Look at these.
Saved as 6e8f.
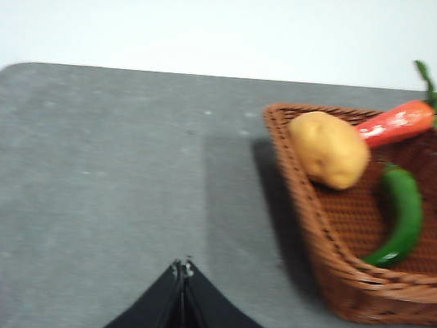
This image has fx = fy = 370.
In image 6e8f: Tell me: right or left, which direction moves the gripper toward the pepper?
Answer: right
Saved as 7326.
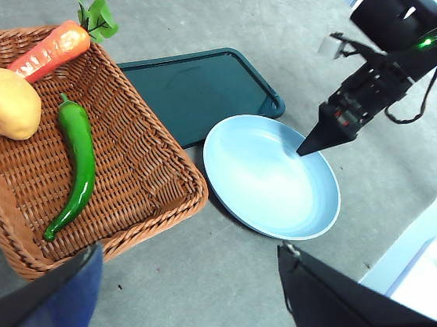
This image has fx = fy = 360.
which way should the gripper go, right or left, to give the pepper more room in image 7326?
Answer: right
